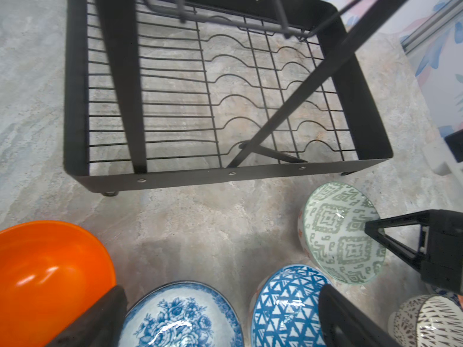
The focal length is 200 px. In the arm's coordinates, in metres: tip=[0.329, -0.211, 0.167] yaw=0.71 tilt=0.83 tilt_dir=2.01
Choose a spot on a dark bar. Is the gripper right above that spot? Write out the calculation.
Dark bar: pixel (118, 16)
Going straight down, the gripper lands at: (183, 272)
Gap right in the picture ≈ -0.047 m
Gap up in the picture ≈ 0.083 m
Picture right, in the arm's axes = (cos(yaw), sin(yaw)) = (cos(0.71), sin(0.71)) = (0.758, 0.652)
Picture up, in the arm's axes = (-sin(yaw), cos(yaw)) = (-0.652, 0.758)
Move = gap right · picture right + gap up · picture up = -0.047 · (0.758, 0.652) + 0.083 · (-0.652, 0.758) = (-0.090, 0.032) m
New position = tip + move = (0.329, -0.211) + (-0.090, 0.032) = (0.239, -0.179) m
Distance to move = √((-0.090)² + 0.032²) = 0.096 m
Lined up (within 0.02 m)? 0.096 ≥ 0.02, so no
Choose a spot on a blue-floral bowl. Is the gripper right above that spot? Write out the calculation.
Blue-floral bowl: pixel (183, 320)
Going straight down, the gripper lands at: (183, 272)
Gap right in the picture ≈ 0.001 m
Gap up in the picture ≈ -0.045 m
Picture right, in the arm's axes = (cos(yaw), sin(yaw)) = (cos(0.71), sin(0.71)) = (0.758, 0.652)
Picture up, in the arm's axes = (-sin(yaw), cos(yaw)) = (-0.652, 0.758)
Move = gap right · picture right + gap up · picture up = 0.001 · (0.758, 0.652) + (-0.045) · (-0.652, 0.758) = (0.030, -0.033) m
New position = tip + move = (0.329, -0.211) + (0.030, -0.033) = (0.359, -0.244) m
Distance to move = √(0.030² + (-0.033)²) = 0.045 m
Lined up (within 0.02 m)? 0.045 ≥ 0.02, so no
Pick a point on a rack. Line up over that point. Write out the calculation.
Rack: pixel (196, 102)
Going straight down, the gripper lands at: (183, 272)
Gap right in the picture ≈ 0.005 m
Gap up in the picture ≈ 0.221 m
Picture right, in the arm's axes = (cos(yaw), sin(yaw)) = (cos(0.71), sin(0.71)) = (0.758, 0.652)
Picture up, in the arm's axes = (-sin(yaw), cos(yaw)) = (-0.652, 0.758)
Move = gap right · picture right + gap up · picture up = 0.005 · (0.758, 0.652) + 0.221 · (-0.652, 0.758) = (-0.140, 0.171) m
New position = tip + move = (0.329, -0.211) + (-0.140, 0.171) = (0.189, -0.040) m
Distance to move = √((-0.140)² + 0.171²) = 0.221 m
Lined up before moving (within 0.02 m)? 0.221 ≥ 0.02, so no
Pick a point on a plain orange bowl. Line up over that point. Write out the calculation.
Plain orange bowl: pixel (29, 279)
Going straight down, the gripper lands at: (183, 272)
Gap right in the picture ≈ -0.138 m
Gap up in the picture ≈ -0.001 m
Picture right, in the arm's axes = (cos(yaw), sin(yaw)) = (cos(0.71), sin(0.71)) = (0.758, 0.652)
Picture up, in the arm's axes = (-sin(yaw), cos(yaw)) = (-0.652, 0.758)
Move = gap right · picture right + gap up · picture up = -0.138 · (0.758, 0.652) + (-0.001) · (-0.652, 0.758) = (-0.104, -0.091) m
New position = tip + move = (0.329, -0.211) + (-0.104, -0.091) = (0.225, -0.302) m
Distance to move = √((-0.104)² + (-0.091)²) = 0.138 m
Lined up before moving (within 0.02 m)? 0.138 ≥ 0.02, so no
